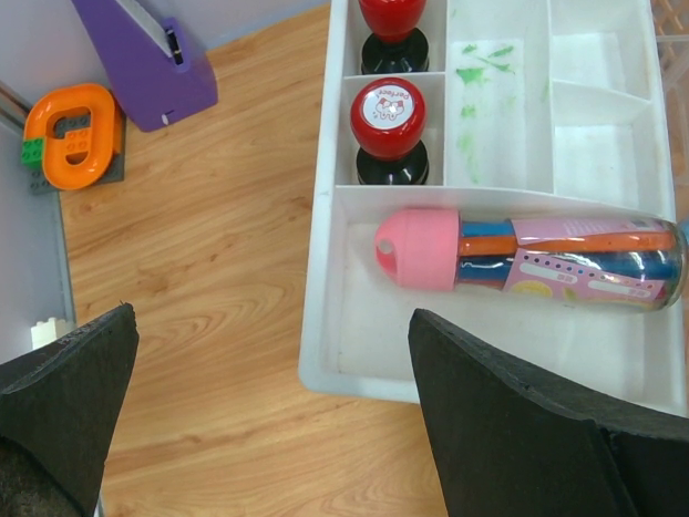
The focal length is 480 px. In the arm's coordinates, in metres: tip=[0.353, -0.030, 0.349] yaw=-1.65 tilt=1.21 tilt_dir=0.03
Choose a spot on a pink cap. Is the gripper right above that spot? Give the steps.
Pink cap: at (419, 234)
Spot straight below the gripper: (312, 345)
Error right in the image ≈ 0.051 m
Error up in the image ≈ 0.056 m
Image right, in the arm's axes = (cos(yaw), sin(yaw)) = (cos(-1.65), sin(-1.65)) = (-0.079, -0.997)
Image up, in the arm's axes = (-sin(yaw), cos(yaw)) = (0.997, -0.079)
Move = error right * image right + error up * image up = 0.051 * (-0.079, -0.997) + 0.056 * (0.997, -0.079) = (0.052, -0.055) m
Target = tip + move = (0.353, -0.030) + (0.052, -0.055) = (0.405, -0.085) m
Distance to move = sqrt(0.052^2 + (-0.055)^2) = 0.076 m
Lined up (within 0.02 m)? 0.076 >= 0.02, so no
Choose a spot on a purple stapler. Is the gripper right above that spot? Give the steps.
Purple stapler: at (158, 69)
Spot straight below the gripper: (312, 345)
Error right in the image ≈ -0.195 m
Error up in the image ≈ 0.321 m
Image right, in the arm's axes = (cos(yaw), sin(yaw)) = (cos(-1.65), sin(-1.65)) = (-0.079, -0.997)
Image up, in the arm's axes = (-sin(yaw), cos(yaw)) = (0.997, -0.079)
Move = error right * image right + error up * image up = -0.195 * (-0.079, -0.997) + 0.321 * (0.997, -0.079) = (0.335, 0.169) m
Target = tip + move = (0.353, -0.030) + (0.335, 0.169) = (0.688, 0.139) m
Distance to move = sqrt(0.335^2 + 0.169^2) = 0.375 m
Lined up (within 0.02 m)? 0.375 >= 0.02, so no
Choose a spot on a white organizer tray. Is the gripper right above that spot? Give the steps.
White organizer tray: at (546, 141)
Spot straight below the gripper: (312, 345)
Error right in the image ≈ 0.118 m
Error up in the image ≈ 0.107 m
Image right, in the arm's axes = (cos(yaw), sin(yaw)) = (cos(-1.65), sin(-1.65)) = (-0.079, -0.997)
Image up, in the arm's axes = (-sin(yaw), cos(yaw)) = (0.997, -0.079)
Move = error right * image right + error up * image up = 0.118 * (-0.079, -0.997) + 0.107 * (0.997, -0.079) = (0.097, -0.126) m
Target = tip + move = (0.353, -0.030) + (0.097, -0.126) = (0.450, -0.156) m
Distance to move = sqrt(0.097^2 + (-0.126)^2) = 0.159 m
Lined up (within 0.02 m)? 0.159 >= 0.02, so no
